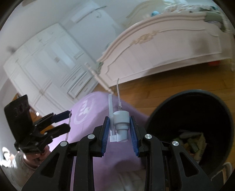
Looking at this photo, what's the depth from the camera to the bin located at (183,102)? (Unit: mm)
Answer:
242mm.
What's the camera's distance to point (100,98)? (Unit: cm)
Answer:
32.4cm.
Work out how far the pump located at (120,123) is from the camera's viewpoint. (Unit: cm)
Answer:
11.8cm.
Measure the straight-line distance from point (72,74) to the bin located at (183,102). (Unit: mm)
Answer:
2550mm.
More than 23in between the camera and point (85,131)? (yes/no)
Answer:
No.
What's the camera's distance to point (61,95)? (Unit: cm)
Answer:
198.9cm.
